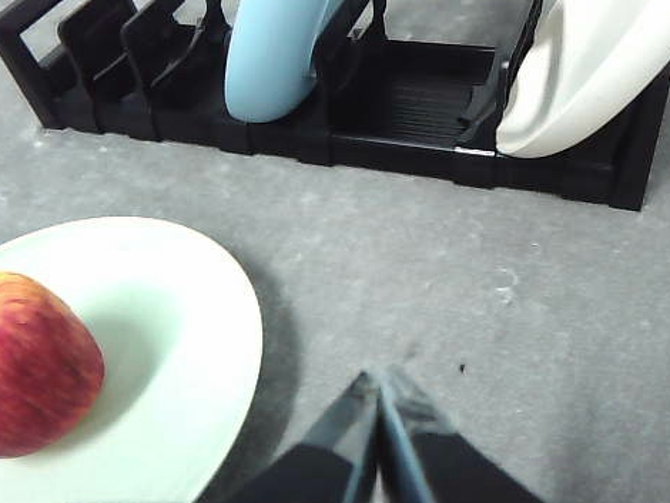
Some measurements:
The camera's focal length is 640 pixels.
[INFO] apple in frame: true
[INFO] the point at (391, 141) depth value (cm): 37
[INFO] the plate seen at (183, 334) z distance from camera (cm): 32
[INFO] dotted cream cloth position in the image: dotted cream cloth not found
